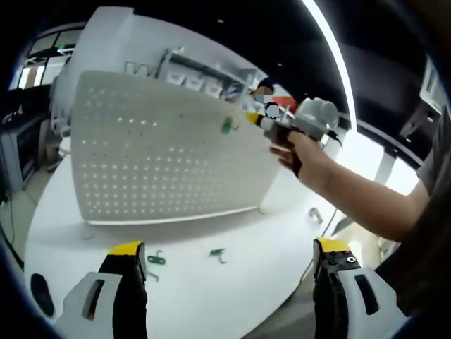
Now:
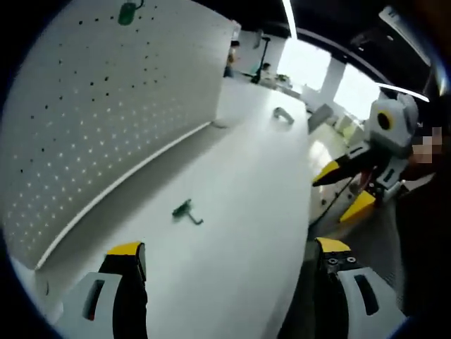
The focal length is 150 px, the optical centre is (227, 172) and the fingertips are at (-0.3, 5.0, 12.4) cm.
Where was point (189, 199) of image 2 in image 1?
[224, 248]
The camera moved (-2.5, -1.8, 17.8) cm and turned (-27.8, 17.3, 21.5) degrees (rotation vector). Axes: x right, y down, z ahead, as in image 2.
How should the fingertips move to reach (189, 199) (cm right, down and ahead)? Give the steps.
Same point in image 1: (224, 248)
Lens distortion: too large to triangulate
Depth by eye ~ 24.7 cm
Right of the camera ~ -6.4 cm
Down from the camera ~ 4.6 cm
Offset = (right, down, depth) - fingertips = (-6.4, 4.6, 24.7) - (-0.3, 5.0, 12.4) = (-6.1, -0.4, 12.3) cm
Between the fingers? no
